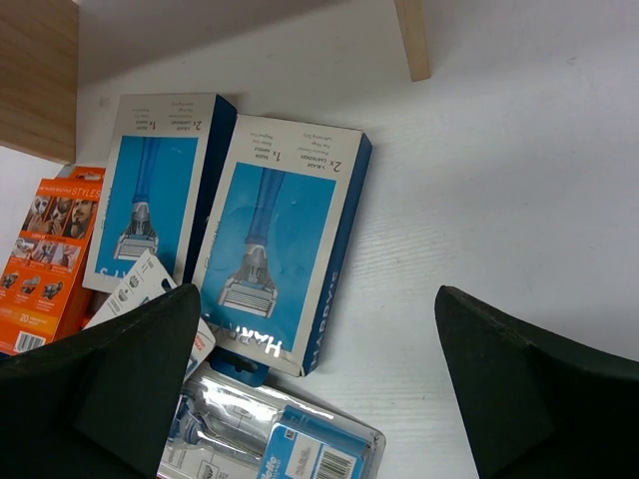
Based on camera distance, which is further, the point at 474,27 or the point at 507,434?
the point at 474,27

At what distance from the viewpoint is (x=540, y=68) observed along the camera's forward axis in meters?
0.29

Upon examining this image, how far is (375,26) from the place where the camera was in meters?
0.33

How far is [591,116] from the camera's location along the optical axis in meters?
0.27

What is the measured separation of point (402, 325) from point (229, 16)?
33.7cm

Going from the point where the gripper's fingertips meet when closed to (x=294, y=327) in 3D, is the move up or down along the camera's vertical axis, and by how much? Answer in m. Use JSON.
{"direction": "down", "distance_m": 0.048}

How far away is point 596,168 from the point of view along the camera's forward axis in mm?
266

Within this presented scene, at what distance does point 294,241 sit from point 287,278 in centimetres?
2.9

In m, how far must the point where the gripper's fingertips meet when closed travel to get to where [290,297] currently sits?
0.15

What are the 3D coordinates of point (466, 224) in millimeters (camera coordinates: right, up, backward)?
(111, 10, -290)

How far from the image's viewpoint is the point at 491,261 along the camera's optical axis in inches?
11.08

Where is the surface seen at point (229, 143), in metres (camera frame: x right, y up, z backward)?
(-0.080, 0.086, -0.357)

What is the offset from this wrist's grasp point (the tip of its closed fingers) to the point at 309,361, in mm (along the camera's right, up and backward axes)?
(-3, -73, -142)

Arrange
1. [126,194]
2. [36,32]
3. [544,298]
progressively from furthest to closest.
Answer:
[36,32] → [126,194] → [544,298]

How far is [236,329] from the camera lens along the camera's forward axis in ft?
1.01

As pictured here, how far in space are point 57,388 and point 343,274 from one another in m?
0.26

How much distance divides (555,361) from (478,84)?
0.28 meters

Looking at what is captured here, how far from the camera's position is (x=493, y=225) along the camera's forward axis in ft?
0.93

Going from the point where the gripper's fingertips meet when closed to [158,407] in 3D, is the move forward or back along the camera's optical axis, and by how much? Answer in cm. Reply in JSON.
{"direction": "back", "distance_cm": 3.7}

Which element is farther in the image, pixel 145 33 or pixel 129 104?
pixel 145 33

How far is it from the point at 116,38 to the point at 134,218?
230 millimetres

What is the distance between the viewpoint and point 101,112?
1.413 feet

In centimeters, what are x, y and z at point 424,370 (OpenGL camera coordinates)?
(7.9, -9.7, -28.8)

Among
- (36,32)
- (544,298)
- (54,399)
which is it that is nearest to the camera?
(54,399)

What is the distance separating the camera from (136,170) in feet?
1.19

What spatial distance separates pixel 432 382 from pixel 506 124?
0.20 m

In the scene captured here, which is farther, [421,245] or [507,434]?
[421,245]
